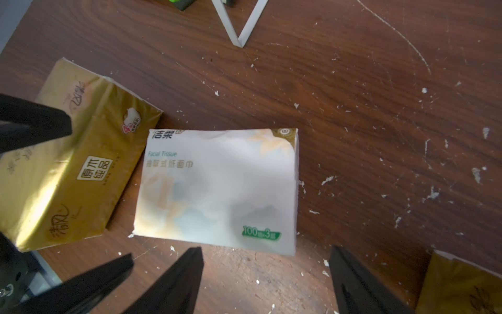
The white tissue box @ x=217, y=190 is the target. How far do I shift sideways and vertically to align? Use centimetres. Use a full sentence.
The end effector points straight at the white tissue box @ x=217, y=190 after shifting 4 cm to the left and 1 cm up.
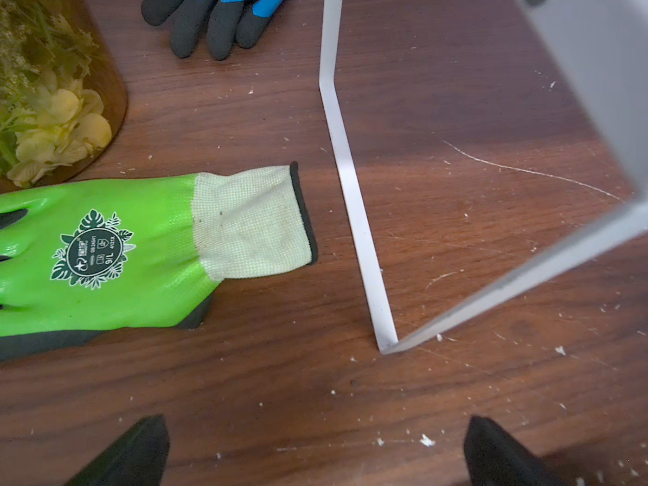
The green glove @ x=57, y=258 is the target. How far do I shift sideways and vertically to align? Use centimetres. Use a full sentence.
The end effector points straight at the green glove @ x=57, y=258 after shifting 14 cm to the left and 0 cm up.
